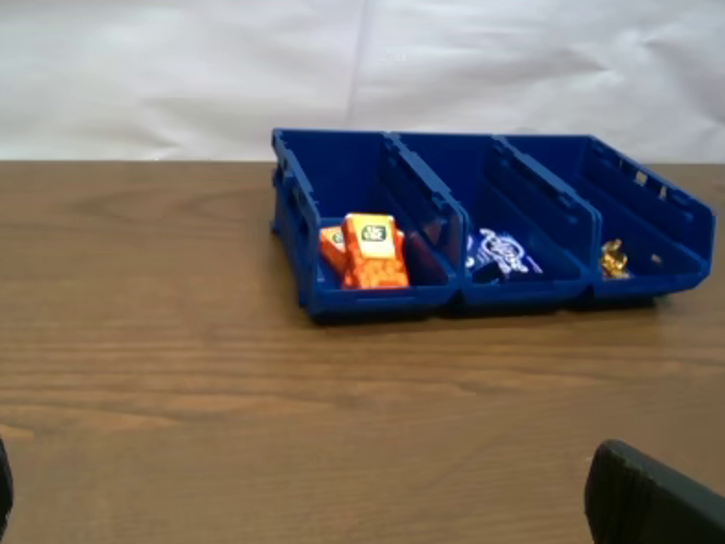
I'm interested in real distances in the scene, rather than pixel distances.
### What's the spatial distance between the point at [559, 87] and the point at [202, 155]?
~39.6 cm

### how far is the point at [237, 13] from the point at [67, 194] in real life
~22.5 cm

### How far away from the viewer does the point at [85, 303] sit?
~38.3 cm

### Which has more distance from the camera: the point at [237, 13] or the point at [600, 15]?
the point at [600, 15]

### Camera distance of the point at [559, 87]?
~67.8 cm

